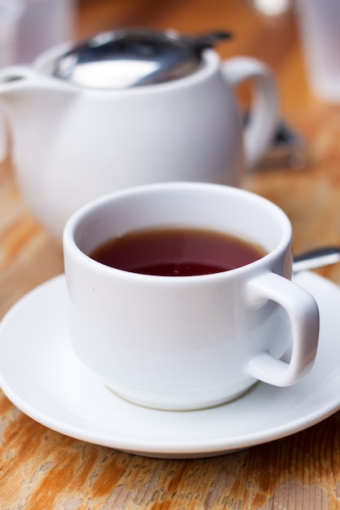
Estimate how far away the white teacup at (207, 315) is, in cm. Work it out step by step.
Endpoints: (69, 305), (318, 307)
Real size ≈ 9.6 cm
Apparent size = sqrt((318 - 69)^2 + (307 - 305)^2) = 249 px
Focal length ≈ 1590 px
Depth = focal length * real size / apparent size = 1590 * 9.6 / 249 = 61.3 cm
